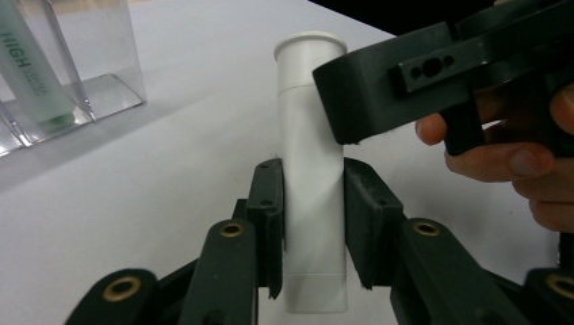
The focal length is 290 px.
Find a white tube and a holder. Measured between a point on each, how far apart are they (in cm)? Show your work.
White tube: pixel (312, 155), depth ≈ 8.4 cm
Holder: pixel (72, 81), depth ≈ 18.4 cm
Gap across the image ≈ 15.1 cm
Depth gap = 18.4 - 8.4 = 10.0 cm
Distance = sqrt(gap across the image^2 + depth gap^2) = sqrt(15.1^2 + 10.0^2) = 18.1 cm
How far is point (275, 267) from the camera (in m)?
0.068
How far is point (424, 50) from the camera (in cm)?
8.5
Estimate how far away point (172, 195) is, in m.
0.179
